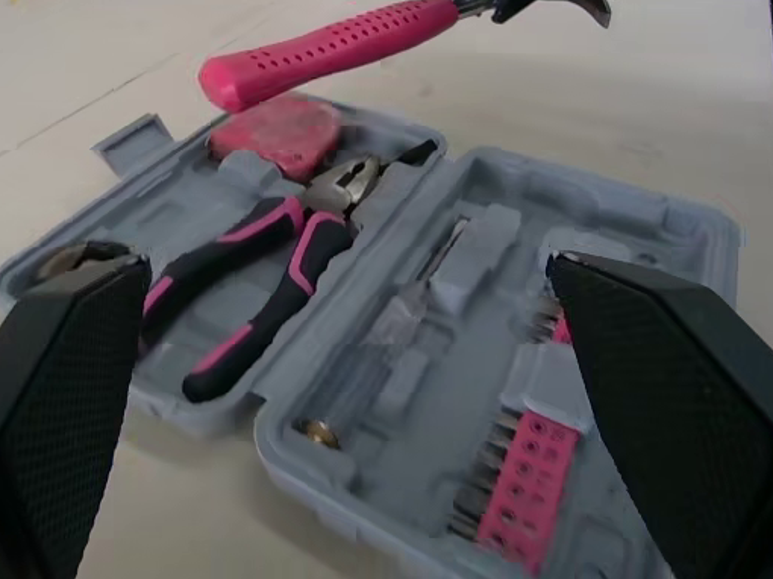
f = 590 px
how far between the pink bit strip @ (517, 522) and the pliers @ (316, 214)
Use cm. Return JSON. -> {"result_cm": 14}
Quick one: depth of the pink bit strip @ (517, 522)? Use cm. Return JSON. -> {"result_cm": 16}
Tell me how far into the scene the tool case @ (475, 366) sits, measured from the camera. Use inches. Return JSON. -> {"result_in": 8}
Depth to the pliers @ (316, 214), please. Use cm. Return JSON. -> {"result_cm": 26}
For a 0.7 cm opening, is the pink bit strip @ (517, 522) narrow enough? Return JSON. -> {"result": false}
